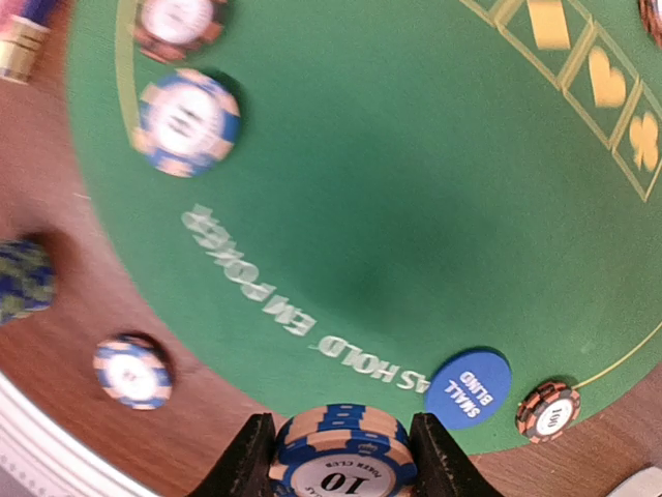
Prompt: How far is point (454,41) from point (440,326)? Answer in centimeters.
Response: About 13.0 centimeters

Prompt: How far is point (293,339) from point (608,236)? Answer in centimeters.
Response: About 17.6 centimeters

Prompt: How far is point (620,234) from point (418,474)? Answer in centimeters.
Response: About 17.8 centimeters

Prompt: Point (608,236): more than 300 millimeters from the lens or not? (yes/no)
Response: No

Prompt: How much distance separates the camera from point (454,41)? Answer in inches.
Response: About 5.2 inches

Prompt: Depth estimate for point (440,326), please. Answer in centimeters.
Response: About 15.7 centimeters

